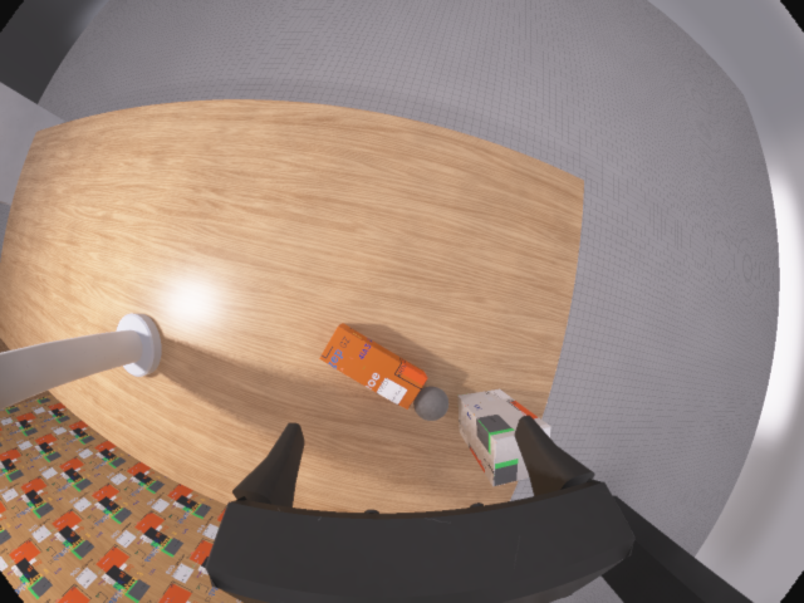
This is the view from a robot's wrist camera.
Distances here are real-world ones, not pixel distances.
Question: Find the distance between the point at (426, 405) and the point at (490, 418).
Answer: Approximately 7 centimeters

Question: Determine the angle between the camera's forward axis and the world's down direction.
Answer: Approximately 4 degrees

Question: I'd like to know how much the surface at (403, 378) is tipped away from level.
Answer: Approximately 0 degrees

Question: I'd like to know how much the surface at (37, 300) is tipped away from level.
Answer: Approximately 0 degrees

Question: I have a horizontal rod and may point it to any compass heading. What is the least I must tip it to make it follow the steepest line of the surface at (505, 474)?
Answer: Approximately 0 degrees

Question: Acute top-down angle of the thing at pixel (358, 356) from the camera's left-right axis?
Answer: Approximately 31 degrees

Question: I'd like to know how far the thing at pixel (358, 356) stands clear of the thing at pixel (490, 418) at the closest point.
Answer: Approximately 5 centimeters

